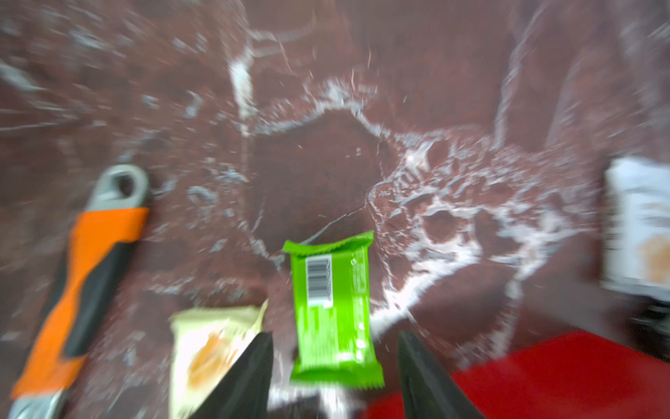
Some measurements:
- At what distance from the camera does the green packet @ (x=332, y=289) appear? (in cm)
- Looking through the camera, the green packet @ (x=332, y=289) is about 13.4 centimetres away.
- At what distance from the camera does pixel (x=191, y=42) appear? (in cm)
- Looking through the camera, pixel (x=191, y=42) is about 14.7 centimetres away.
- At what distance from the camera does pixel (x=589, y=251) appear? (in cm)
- Looking through the camera, pixel (x=589, y=251) is about 16.6 centimetres away.
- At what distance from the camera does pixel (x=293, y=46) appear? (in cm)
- Looking through the camera, pixel (x=293, y=46) is about 15.3 centimetres away.
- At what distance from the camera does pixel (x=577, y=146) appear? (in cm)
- Looking through the camera, pixel (x=577, y=146) is about 16.9 centimetres away.
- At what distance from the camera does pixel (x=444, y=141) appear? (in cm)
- Looking through the camera, pixel (x=444, y=141) is about 16.0 centimetres away.
